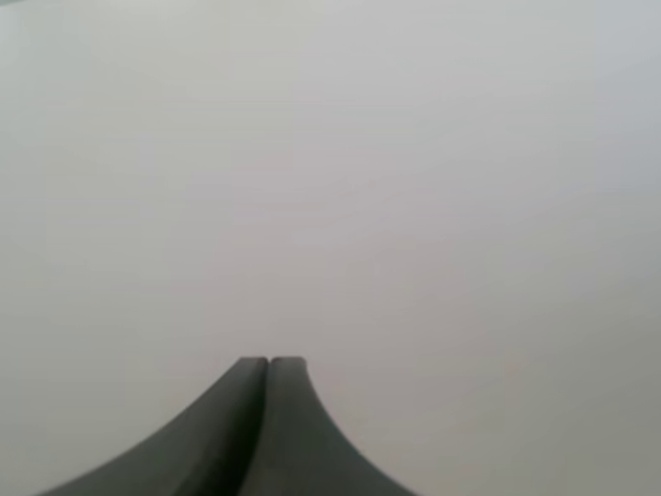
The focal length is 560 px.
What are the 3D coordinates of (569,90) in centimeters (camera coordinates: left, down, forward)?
(-19.2, -12.7, 44.3)

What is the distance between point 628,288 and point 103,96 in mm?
467

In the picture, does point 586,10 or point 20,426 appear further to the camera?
point 20,426

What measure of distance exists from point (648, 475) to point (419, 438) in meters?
0.199

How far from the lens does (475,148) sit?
17.75 inches

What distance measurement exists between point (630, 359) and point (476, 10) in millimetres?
316

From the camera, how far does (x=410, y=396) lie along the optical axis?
473mm

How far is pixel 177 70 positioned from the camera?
45.8 centimetres

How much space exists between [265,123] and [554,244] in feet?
0.848

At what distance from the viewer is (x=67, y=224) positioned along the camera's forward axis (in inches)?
18.76

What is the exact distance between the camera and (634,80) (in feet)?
1.445

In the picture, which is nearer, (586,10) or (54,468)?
(586,10)

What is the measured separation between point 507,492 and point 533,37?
383 millimetres

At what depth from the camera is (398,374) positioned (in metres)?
0.472

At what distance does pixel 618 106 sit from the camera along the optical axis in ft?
1.452

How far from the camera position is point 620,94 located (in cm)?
44.2

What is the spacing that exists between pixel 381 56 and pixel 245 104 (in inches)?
4.62

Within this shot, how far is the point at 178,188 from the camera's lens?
468mm

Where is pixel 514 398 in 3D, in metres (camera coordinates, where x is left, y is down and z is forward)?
(-0.157, 0.128, 0.469)

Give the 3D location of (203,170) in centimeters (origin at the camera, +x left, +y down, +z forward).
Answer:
(10.7, -6.5, 46.5)
